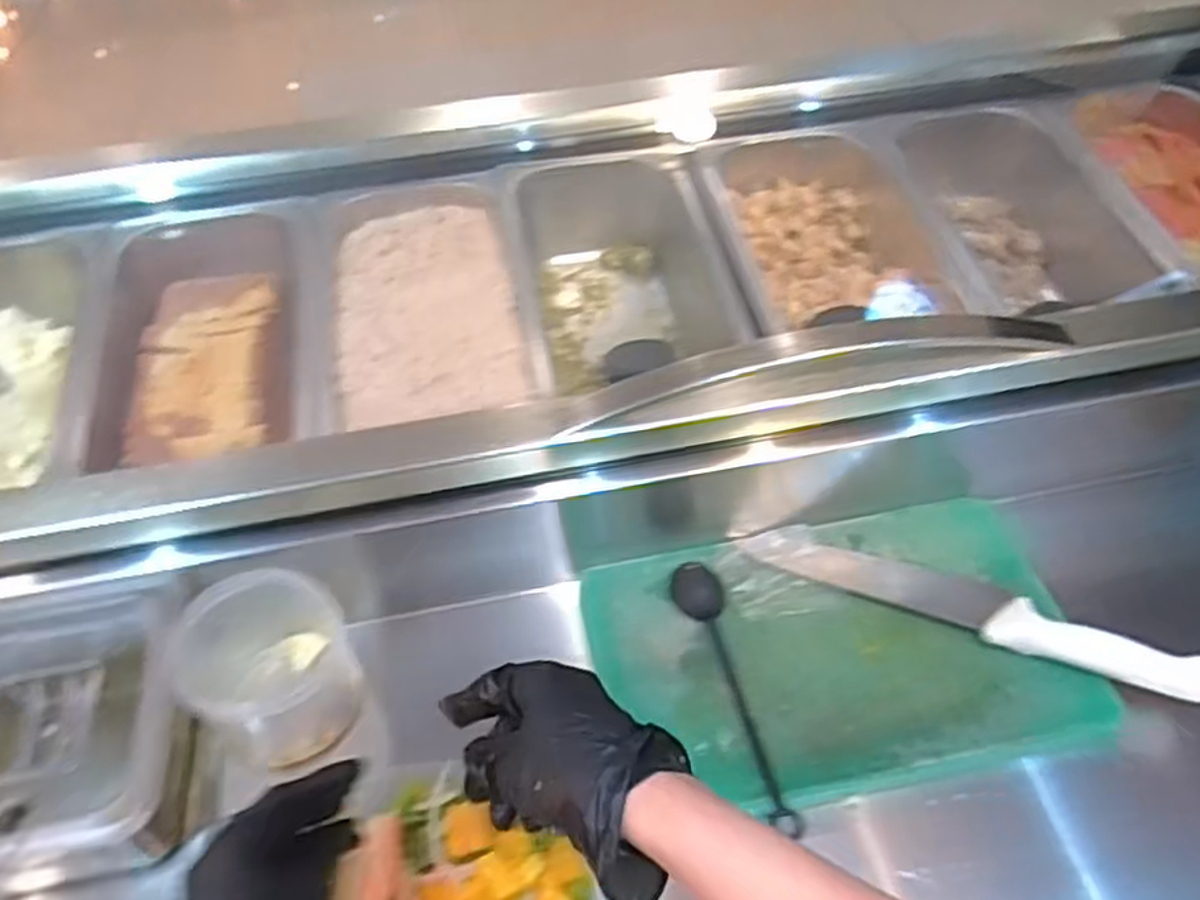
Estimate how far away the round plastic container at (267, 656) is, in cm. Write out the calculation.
Opposite edges: (271, 567), (271, 770)
Real size ≈ 13.5 cm
Size in the image = 770 - 567 = 203 px
Focal length ≈ 880 px
Distance = focal length × real size / size in the image = 880 × 13.5 / 203 = 58.5 cm
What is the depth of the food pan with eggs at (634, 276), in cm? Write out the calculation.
Opposite edges: (534, 171), (605, 386)
Real size ≈ 19.6 cm
Size in the image = √((605 - 534)² + (386 - 171)²) = 226 px
Distance = focal length × real size / size in the image = 880 × 19.6 / 226 = 76.3 cm
